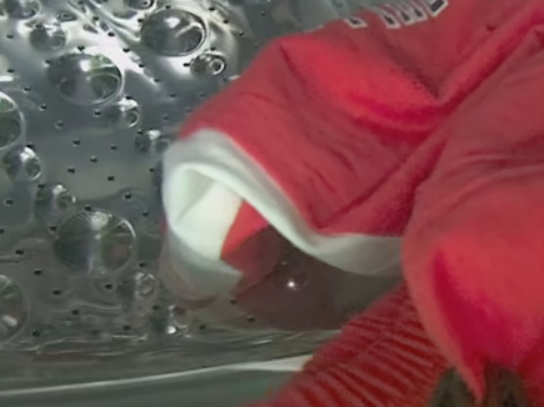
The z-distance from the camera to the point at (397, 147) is 0.131 meters.
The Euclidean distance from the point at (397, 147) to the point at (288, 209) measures 0.026 meters.
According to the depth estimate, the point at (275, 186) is 0.130 meters from the camera.
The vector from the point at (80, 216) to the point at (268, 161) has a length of 0.108 meters.
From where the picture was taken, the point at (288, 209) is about 0.130 meters away.
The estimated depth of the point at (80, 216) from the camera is 0.222 meters.
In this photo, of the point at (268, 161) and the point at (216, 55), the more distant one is the point at (216, 55).
